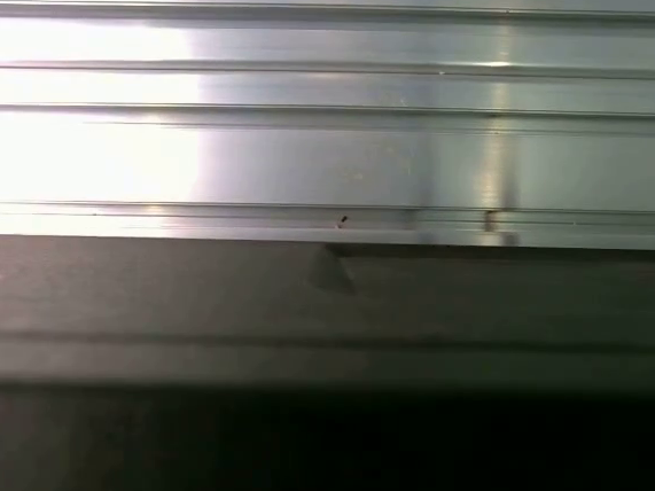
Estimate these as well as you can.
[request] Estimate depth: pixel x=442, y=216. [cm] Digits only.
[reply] 19.9
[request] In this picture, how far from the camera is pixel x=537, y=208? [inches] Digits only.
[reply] 7.8
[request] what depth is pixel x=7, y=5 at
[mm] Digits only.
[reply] 182
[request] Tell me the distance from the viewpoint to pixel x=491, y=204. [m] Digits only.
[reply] 0.197
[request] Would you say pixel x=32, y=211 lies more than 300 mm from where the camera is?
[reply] no
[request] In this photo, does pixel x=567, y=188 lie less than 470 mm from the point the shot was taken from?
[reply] yes
